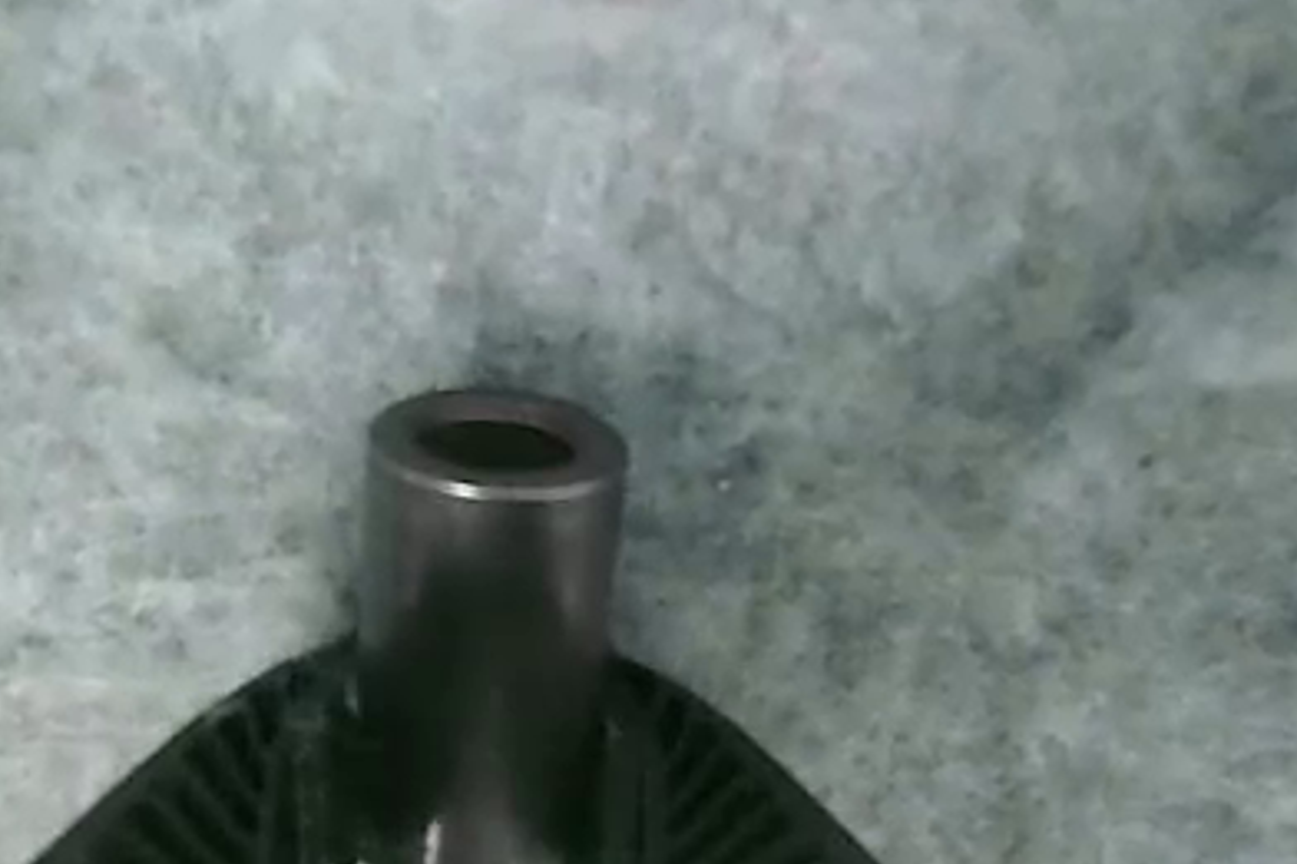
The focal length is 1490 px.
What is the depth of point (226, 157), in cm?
11.2
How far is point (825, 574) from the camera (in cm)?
12.2
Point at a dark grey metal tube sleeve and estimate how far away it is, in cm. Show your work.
Location: (484, 620)
Endpoints: (356, 634), (606, 657)
Size in pixels = sqrt((606 - 356)^2 + (657 - 634)^2) = 251 px
True size: about 1.8 cm
Depth = focal length * true size / size in pixels = 1490 * 1.8 / 251 = 10.7 cm
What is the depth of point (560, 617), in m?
0.104
